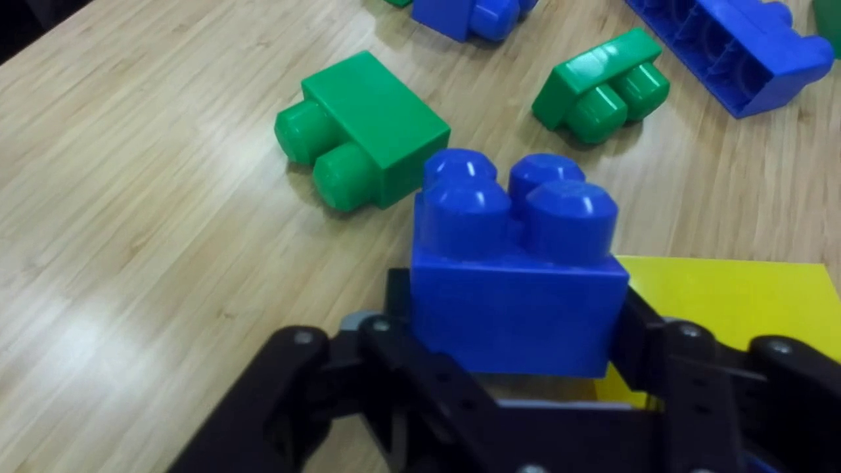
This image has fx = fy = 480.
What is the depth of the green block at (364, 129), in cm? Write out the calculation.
True span: about 5.7 cm
Endpoints: (315, 183), (405, 86)
Apparent span = sqrt((405 - 315)^2 + (183 - 86)^2) = 132 px
Depth = focal length * true span / apparent span = 480 * 5.7 / 132 = 20.7 cm
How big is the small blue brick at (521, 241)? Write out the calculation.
True span: about 7.3 cm
Endpoints: (514, 372), (526, 156)
Apparent span = sqrt((526 - 514)^2 + (372 - 156)^2) = 216 px
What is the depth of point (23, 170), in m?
0.214
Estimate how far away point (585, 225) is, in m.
0.133
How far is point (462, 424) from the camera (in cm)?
8.1
